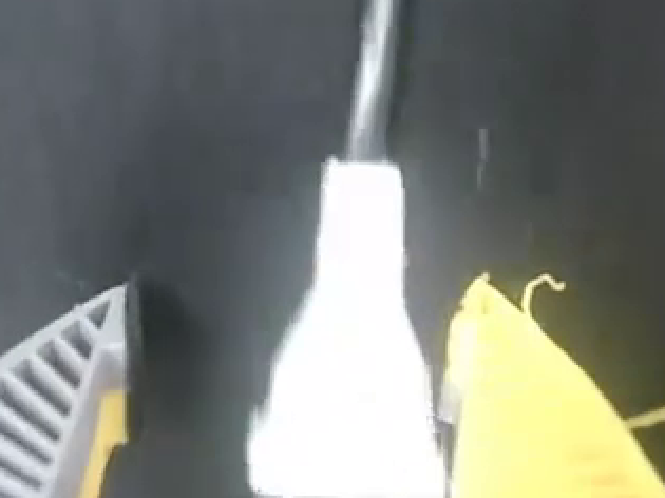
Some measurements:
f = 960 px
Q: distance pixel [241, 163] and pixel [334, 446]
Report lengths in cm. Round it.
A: 4 cm.
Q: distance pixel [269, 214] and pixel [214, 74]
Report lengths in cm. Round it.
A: 2 cm.
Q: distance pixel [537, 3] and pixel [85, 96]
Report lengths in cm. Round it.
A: 6 cm.
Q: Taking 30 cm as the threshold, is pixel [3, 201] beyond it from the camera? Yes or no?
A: No.
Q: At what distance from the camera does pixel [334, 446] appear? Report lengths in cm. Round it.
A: 13 cm.
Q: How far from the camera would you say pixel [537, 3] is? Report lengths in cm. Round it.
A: 12 cm.
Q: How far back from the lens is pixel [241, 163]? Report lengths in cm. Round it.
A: 12 cm.
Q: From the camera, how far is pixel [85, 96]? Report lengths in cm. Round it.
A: 12 cm.
